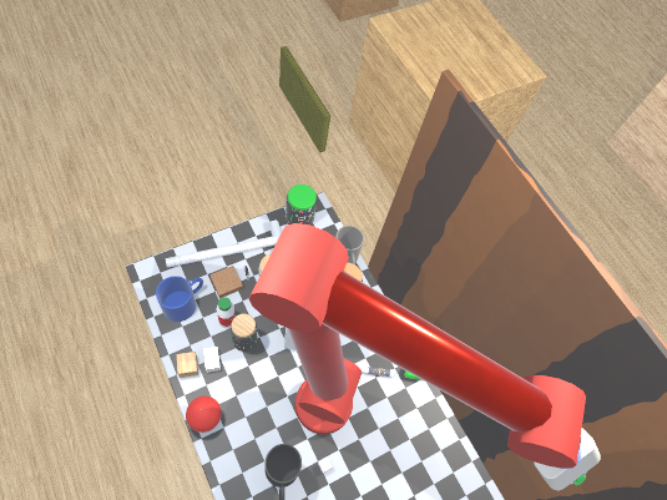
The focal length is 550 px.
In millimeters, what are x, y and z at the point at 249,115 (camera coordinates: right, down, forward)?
(-434, -699, 2828)

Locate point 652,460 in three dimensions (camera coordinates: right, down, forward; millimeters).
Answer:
(712, 470, 1241)

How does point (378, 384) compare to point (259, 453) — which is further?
point (378, 384)

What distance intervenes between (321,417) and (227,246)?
1.746 ft

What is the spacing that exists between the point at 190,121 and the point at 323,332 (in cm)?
219.8

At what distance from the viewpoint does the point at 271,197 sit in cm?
261.1

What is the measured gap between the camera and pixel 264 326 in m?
1.399

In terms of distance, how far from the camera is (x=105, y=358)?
217.7 cm

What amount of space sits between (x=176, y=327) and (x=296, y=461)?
1.438ft

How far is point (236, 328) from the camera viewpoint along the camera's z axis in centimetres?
126.7

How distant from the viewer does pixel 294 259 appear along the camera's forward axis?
0.717m

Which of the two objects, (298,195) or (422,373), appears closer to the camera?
(422,373)

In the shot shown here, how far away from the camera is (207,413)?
1.217 metres

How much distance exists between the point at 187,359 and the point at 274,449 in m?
0.298

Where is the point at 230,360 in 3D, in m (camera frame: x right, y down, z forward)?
(-0.255, 0.272, 1.348)

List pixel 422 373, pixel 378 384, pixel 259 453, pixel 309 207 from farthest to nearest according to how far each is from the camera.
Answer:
pixel 309 207, pixel 378 384, pixel 259 453, pixel 422 373

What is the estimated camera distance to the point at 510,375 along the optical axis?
33.51 inches

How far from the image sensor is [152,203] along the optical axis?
2.523m

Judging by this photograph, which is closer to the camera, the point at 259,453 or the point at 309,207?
the point at 259,453

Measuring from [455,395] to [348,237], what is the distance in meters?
0.727

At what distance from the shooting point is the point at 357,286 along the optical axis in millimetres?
761

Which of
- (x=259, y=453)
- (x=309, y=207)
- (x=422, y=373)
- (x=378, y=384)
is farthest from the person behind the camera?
(x=309, y=207)

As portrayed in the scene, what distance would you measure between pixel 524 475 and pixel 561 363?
2.013 ft
